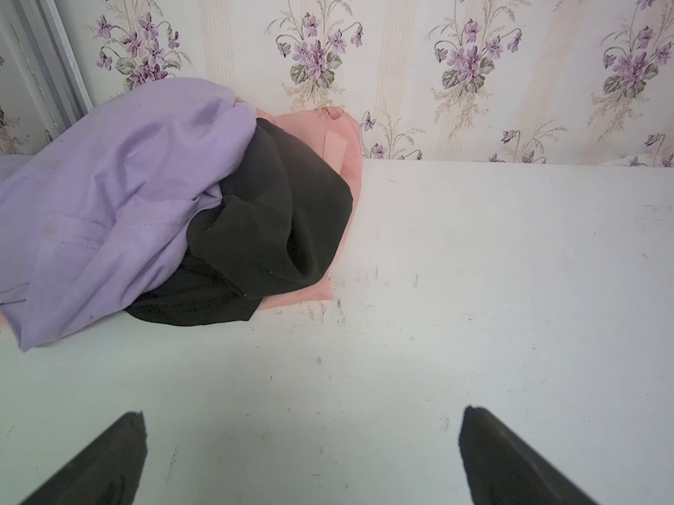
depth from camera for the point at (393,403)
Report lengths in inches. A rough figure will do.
9in

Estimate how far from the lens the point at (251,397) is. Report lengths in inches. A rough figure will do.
9in

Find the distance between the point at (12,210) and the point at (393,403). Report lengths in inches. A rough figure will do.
12in

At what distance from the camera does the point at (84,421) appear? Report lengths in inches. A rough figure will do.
8in

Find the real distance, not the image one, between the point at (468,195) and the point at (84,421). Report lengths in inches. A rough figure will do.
17in

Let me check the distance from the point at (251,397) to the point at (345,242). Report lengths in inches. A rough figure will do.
7in

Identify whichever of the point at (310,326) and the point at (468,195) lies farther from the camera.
the point at (468,195)

